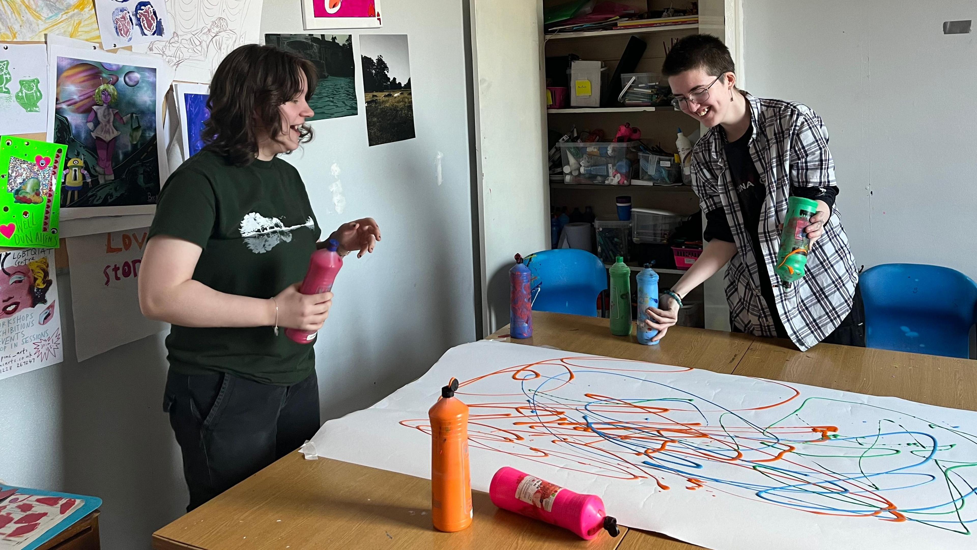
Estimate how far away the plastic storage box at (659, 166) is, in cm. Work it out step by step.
Opposite edges: (639, 167), (680, 172)
Actual size ~ 19.5 cm
Size in the image = sqrt((680 - 639)**2 + (172 - 167)**2) = 41 px
Focal length ~ 730 px
Depth = focal length * actual size / size in the image = 730 * 19.5 / 41 = 347.2 cm
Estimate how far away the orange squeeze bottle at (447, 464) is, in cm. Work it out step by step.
Opposite edges: (450, 379), (454, 532)
Actual size ~ 24.4 cm
Size in the image = sqrt((454 - 450)**2 + (532 - 379)**2) = 153 px
Depth = focal length * actual size / size in the image = 730 * 24.4 / 153 = 116.4 cm
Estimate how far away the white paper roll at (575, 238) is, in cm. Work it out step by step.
Opposite edges: (558, 241), (592, 241)
Actual size ~ 17.3 cm
Size in the image = 592 - 558 = 34 px
Depth = focal length * actual size / size in the image = 730 * 17.3 / 34 = 371.4 cm
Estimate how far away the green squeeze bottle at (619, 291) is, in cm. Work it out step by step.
Opposite edges: (620, 255), (620, 336)
Actual size ~ 23.6 cm
Size in the image = 336 - 255 = 81 px
Depth = focal length * actual size / size in the image = 730 * 23.6 / 81 = 212.7 cm
